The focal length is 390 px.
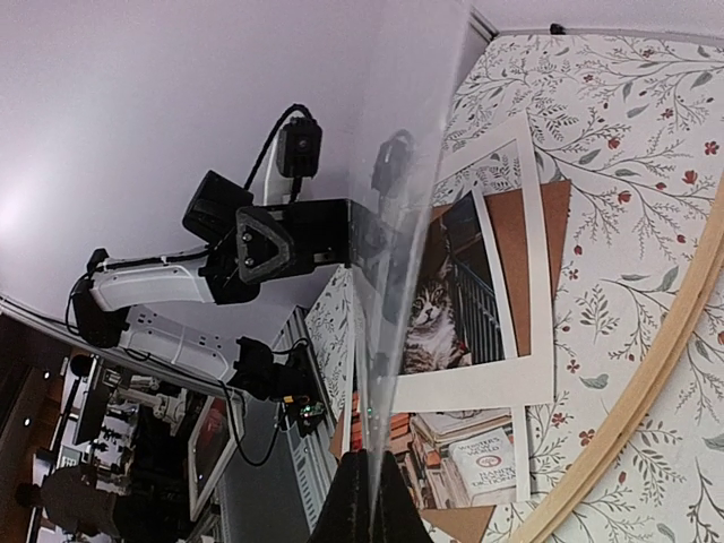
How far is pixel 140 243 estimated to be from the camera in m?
0.675

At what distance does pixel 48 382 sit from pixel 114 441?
1.936m

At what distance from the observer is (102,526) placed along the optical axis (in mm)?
1866

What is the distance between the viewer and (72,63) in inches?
18.80

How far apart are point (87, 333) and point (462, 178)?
0.600 meters

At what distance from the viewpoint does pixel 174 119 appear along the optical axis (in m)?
0.594

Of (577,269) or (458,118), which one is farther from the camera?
(458,118)

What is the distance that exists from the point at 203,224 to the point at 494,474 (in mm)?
392

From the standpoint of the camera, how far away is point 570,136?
0.407 m

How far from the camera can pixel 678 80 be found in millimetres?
290

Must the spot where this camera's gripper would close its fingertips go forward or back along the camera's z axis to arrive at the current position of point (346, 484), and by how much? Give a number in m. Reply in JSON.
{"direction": "back", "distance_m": 0.020}

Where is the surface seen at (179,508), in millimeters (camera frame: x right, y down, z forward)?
(-1521, 1964, 2505)

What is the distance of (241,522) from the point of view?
0.681m

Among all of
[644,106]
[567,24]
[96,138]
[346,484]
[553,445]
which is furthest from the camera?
[96,138]

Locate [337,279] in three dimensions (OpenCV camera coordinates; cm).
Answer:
(-5.2, 2.0, 75.2)

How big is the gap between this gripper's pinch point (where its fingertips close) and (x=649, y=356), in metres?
0.256

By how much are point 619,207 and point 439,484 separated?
13.50 inches

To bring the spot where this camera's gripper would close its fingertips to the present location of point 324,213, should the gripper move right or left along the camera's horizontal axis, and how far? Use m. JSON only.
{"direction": "left", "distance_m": 0.039}

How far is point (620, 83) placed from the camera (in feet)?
1.182

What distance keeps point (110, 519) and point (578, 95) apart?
325.6cm

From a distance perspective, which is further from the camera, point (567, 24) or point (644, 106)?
point (567, 24)

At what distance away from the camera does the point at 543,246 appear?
388 millimetres

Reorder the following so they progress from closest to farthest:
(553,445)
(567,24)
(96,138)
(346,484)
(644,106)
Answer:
(346,484), (553,445), (644,106), (567,24), (96,138)

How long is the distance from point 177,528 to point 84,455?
1246 millimetres

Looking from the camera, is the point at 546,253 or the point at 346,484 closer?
the point at 346,484

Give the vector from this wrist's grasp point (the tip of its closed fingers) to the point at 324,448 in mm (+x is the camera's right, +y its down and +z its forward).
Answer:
(-65, 230, 471)

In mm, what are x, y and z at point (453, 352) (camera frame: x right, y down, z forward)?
(104, 97, 438)
